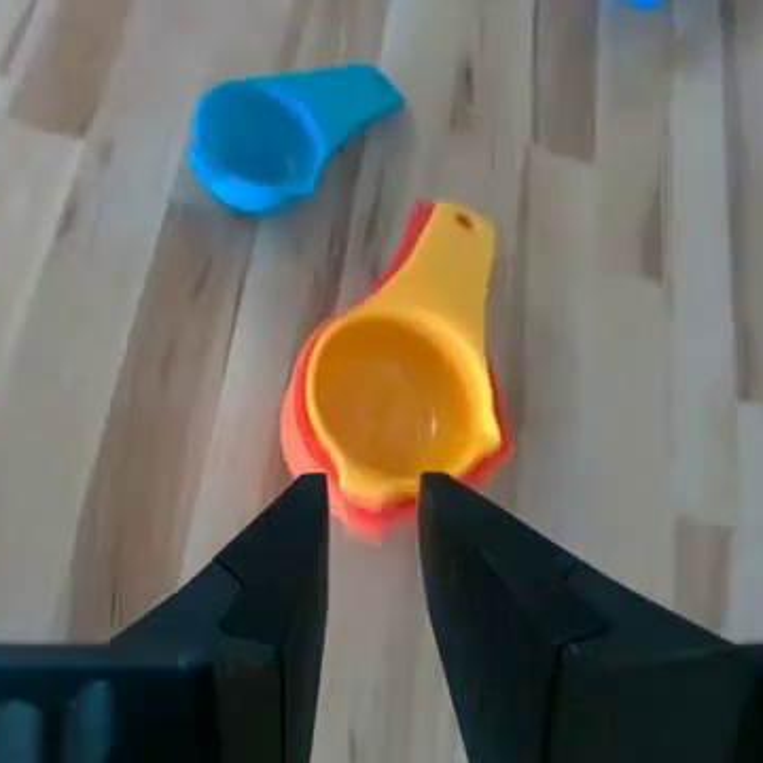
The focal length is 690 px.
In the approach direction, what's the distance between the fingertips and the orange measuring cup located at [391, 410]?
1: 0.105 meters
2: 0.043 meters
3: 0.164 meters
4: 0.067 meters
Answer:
3: 0.164 meters
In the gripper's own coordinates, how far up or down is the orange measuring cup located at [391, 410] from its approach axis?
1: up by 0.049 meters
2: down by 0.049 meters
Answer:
2: down by 0.049 meters
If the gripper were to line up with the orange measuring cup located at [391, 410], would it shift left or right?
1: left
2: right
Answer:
2: right
